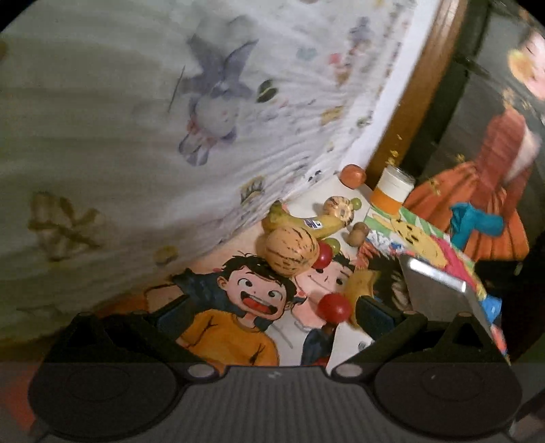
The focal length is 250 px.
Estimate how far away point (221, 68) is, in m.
0.091
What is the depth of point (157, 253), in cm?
12.8
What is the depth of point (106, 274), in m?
0.102
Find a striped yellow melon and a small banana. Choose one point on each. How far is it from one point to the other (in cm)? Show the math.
Striped yellow melon: pixel (292, 249), depth ≈ 23.6 cm
Small banana: pixel (322, 226), depth ≈ 32.5 cm
Offset across the image ≈ 5.2 cm
Depth offset = 32.5 - 23.6 = 8.9 cm
Straight-line distance = √(offset across the image² + depth offset²) = √(5.2² + 8.9²) = 10.3 cm
